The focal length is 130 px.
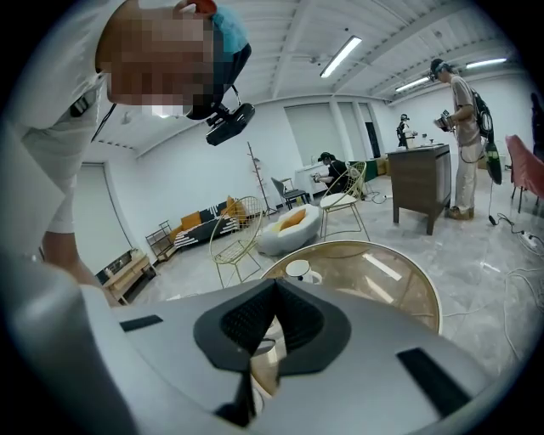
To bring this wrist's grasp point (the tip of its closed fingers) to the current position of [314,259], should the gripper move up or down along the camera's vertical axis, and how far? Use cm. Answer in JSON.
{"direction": "down", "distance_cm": 15.1}

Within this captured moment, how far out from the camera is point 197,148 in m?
2.646

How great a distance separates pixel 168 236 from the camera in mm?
2842

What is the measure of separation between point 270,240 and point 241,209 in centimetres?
182.0

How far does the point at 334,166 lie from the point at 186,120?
11.374 ft

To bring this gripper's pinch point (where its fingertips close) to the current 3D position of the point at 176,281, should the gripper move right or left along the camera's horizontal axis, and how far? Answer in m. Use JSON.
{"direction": "left", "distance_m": 1.437}

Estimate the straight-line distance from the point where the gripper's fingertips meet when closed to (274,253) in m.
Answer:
1.303

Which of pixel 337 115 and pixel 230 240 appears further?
pixel 337 115

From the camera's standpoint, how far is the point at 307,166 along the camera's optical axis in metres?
3.094

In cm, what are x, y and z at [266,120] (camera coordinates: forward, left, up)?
(281.6, 21.8, 244.3)

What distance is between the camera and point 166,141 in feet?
7.925

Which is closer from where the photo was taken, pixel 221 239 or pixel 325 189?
pixel 221 239

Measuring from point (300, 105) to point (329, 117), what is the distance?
3.289 ft

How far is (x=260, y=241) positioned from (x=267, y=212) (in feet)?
5.686

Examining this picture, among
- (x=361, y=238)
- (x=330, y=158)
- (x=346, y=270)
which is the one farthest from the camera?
(x=330, y=158)

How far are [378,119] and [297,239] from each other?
18.771 ft

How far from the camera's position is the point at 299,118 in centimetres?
309.3

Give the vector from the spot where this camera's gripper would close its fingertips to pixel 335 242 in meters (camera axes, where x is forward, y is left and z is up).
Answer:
(0.465, -0.294, -0.073)

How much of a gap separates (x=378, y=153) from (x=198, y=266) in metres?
6.373

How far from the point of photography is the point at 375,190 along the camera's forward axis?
2.270 m

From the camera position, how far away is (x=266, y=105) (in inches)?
107.27

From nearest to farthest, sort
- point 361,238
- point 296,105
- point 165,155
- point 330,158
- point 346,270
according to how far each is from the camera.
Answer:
point 346,270 < point 361,238 < point 330,158 < point 165,155 < point 296,105

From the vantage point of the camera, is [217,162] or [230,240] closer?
[230,240]

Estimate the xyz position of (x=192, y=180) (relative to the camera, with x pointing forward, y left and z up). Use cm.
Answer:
(279.5, 203.9, 88.1)

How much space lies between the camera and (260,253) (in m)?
1.600

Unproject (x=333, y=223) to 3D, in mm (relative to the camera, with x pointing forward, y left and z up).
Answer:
(1682, -810, -96)

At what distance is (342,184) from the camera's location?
2.118 meters
